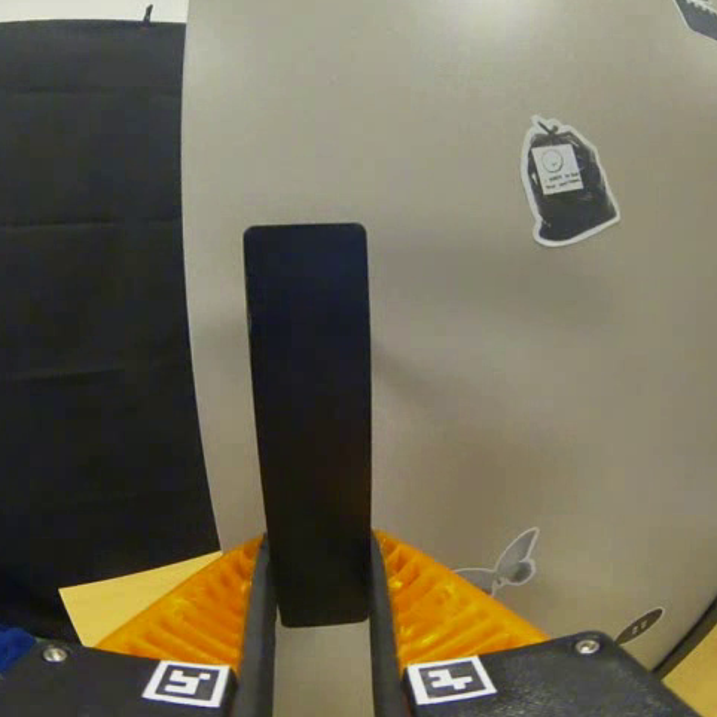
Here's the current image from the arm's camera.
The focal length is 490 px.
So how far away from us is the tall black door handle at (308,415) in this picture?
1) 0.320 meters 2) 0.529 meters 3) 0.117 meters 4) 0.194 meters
3) 0.117 meters

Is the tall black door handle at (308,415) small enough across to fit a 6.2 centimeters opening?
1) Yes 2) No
1) Yes

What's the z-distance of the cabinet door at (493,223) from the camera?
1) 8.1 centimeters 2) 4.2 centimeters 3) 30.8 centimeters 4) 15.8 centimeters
4) 15.8 centimeters

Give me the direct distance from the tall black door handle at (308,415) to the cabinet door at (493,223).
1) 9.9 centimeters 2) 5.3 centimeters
1) 9.9 centimeters

